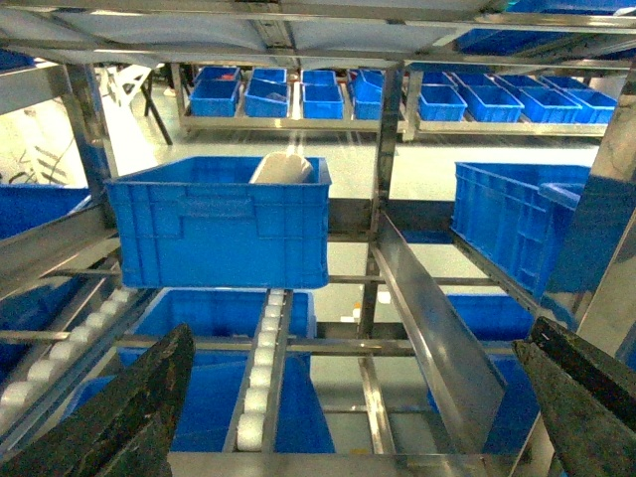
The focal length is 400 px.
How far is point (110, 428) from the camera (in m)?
0.067
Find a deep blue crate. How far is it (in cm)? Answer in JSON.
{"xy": [220, 224], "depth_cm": 57.4}
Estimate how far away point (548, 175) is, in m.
0.969
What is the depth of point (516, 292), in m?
0.657
